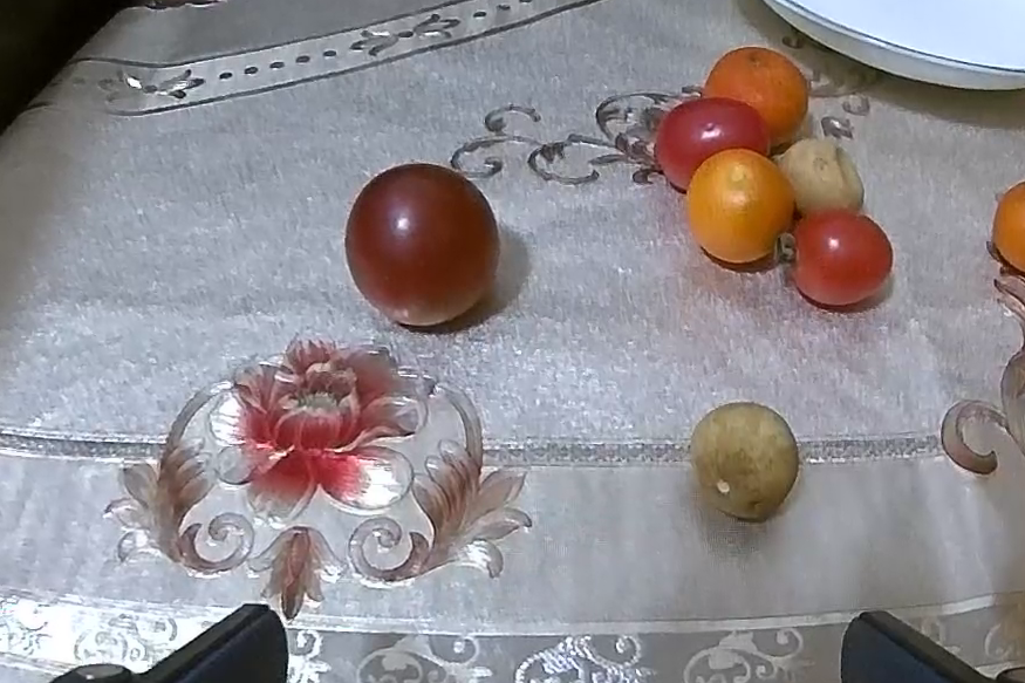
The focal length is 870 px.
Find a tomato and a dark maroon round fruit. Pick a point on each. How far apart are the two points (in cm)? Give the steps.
Tomato: pixel (842, 253), depth: about 22.6 cm
Dark maroon round fruit: pixel (419, 232), depth: about 21.2 cm
Gap across the image: about 11.1 cm
Depth gap = 22.6 - 21.2 = 1.4 cm
Straight-line distance = sqrt(gap across the image^2 + depth gap^2) = sqrt(11.1^2 + 1.4^2) = 11.2 cm
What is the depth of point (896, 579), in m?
0.195
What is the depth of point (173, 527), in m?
0.200
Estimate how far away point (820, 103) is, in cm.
29.6
